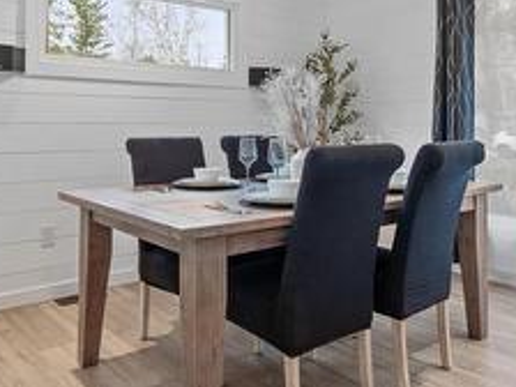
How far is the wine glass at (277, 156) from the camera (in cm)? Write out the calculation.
Endpoints: (276, 135), (276, 177)
Physical size ≈ 18.9 cm
Size in pixels = 177 - 135 = 42 px
Focal length ≈ 530 px
Distance from the camera = focal length × physical size / size in pixels = 530 × 18.9 / 42 = 238.5 cm
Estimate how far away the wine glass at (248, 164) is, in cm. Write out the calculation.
Endpoints: (248, 134), (247, 190)
Physical size ≈ 26.0 cm
Size in pixels = √((248 - 247)² + (190 - 134)²) = 56 px
Distance from the camera = focal length × physical size / size in pixels = 530 × 26.0 / 56 = 246.1 cm
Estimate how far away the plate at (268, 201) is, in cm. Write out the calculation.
Endpoints: (241, 198), (294, 204)
Physical size ≈ 20.7 cm
Size in pixels = √((294 - 241)² + (204 - 198)²) = 53 px
Distance from the camera = focal length × physical size / size in pixels = 530 × 20.7 / 53 = 207.0 cm
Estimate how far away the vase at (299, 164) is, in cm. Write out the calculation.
Endpoints: (303, 147), (294, 182)
Physical size ≈ 15.7 cm
Size in pixels = √((303 - 294)² + (182 - 147)²) = 36 px
Distance from the camera = focal length × physical size / size in pixels = 530 × 15.7 / 36 = 231.1 cm
